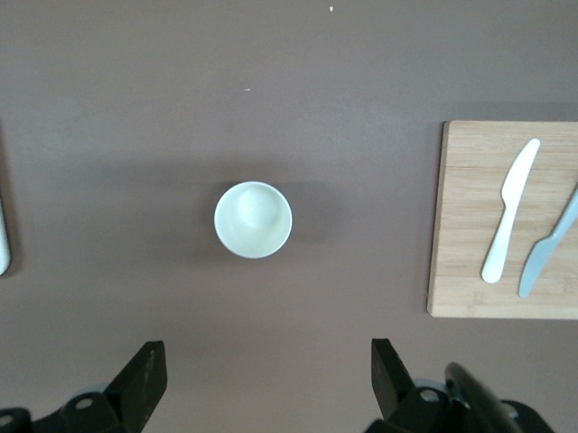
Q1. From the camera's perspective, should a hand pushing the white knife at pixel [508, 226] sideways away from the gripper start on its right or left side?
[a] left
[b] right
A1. a

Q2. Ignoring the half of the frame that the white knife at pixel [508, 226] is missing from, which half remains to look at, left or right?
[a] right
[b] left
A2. a

